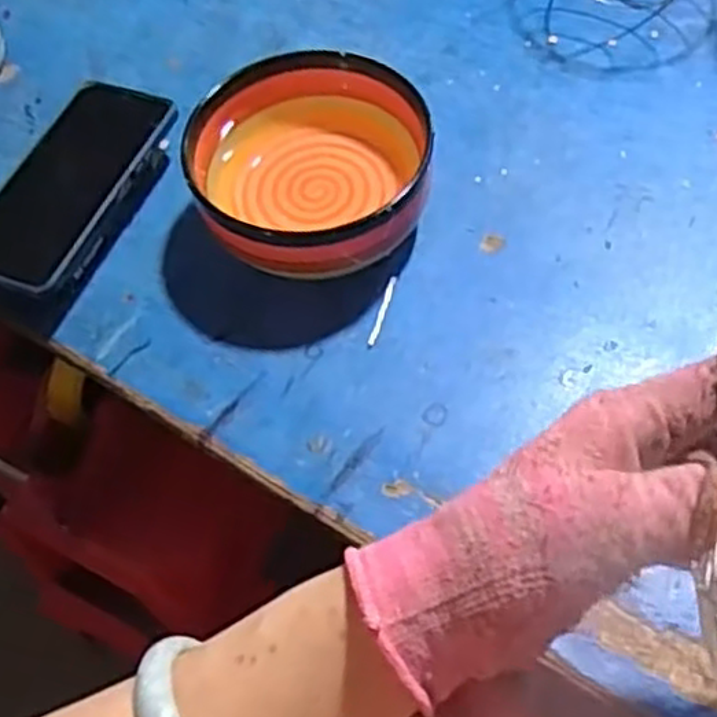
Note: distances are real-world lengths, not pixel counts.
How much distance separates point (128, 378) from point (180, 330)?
43 millimetres

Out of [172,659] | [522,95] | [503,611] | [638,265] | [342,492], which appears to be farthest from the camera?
[522,95]

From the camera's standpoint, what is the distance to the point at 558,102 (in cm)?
64.0

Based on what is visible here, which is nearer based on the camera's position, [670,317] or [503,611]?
[503,611]

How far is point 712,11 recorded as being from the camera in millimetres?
670

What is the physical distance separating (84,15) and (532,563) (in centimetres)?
61.9

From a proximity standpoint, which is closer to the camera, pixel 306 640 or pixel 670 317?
pixel 306 640

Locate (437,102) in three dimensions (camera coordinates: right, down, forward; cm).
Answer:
(5.6, -18.3, 65.1)

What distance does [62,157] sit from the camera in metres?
0.607

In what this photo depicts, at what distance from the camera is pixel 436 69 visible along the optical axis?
2.192 ft

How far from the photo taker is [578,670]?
0.457 meters

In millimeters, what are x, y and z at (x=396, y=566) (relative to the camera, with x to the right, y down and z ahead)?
(12, 64, 286)

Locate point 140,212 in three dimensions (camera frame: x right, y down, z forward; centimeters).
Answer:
(-14.3, -9.6, 61.4)

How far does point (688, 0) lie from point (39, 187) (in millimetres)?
485

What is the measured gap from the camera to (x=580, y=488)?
27.3 centimetres

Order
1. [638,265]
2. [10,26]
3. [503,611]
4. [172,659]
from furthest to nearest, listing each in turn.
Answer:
[10,26] → [638,265] → [172,659] → [503,611]

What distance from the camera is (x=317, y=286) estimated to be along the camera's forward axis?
0.571m

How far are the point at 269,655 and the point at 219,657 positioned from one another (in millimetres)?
18

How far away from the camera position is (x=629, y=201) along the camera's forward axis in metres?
0.592

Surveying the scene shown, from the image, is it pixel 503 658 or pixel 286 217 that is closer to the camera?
pixel 503 658

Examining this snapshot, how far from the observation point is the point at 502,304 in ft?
1.844

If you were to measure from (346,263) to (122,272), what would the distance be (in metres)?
0.151

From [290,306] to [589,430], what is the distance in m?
0.306
